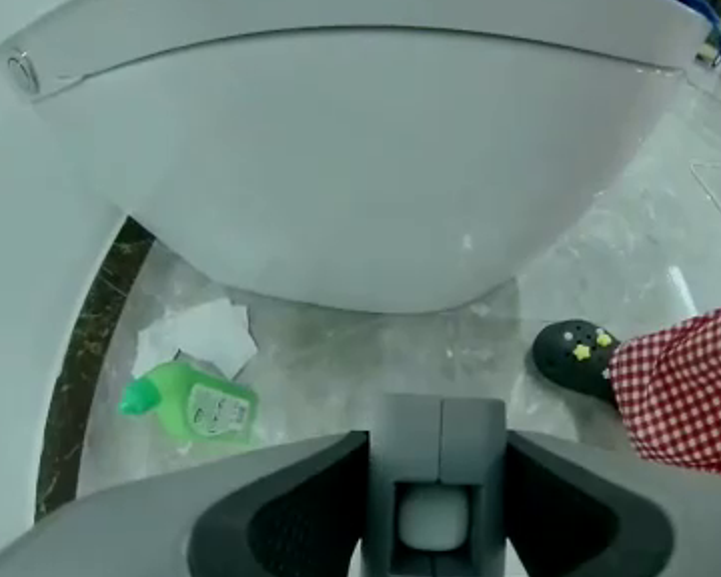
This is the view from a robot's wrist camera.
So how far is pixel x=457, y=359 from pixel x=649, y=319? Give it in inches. Close to 16.3 in.
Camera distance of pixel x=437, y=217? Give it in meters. Approximately 0.266 m.
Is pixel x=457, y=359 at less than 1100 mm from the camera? yes
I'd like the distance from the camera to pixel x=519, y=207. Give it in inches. I'd say 9.4 in.
